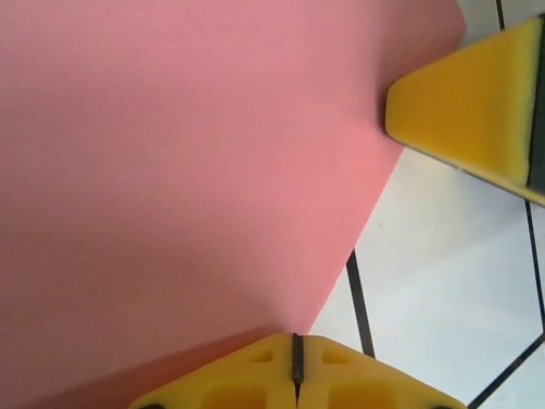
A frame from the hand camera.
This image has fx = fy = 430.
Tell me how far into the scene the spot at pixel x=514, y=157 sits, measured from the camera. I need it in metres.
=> ~0.088 metres.
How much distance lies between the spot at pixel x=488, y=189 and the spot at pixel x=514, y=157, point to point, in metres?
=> ~0.066 metres.
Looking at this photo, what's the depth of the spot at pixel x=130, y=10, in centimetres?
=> ~7.9 centimetres.
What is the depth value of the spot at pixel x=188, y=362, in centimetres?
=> ~8.4 centimetres.
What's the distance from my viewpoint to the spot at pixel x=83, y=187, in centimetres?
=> ~7.4 centimetres.
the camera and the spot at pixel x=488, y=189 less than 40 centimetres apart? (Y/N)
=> Y.
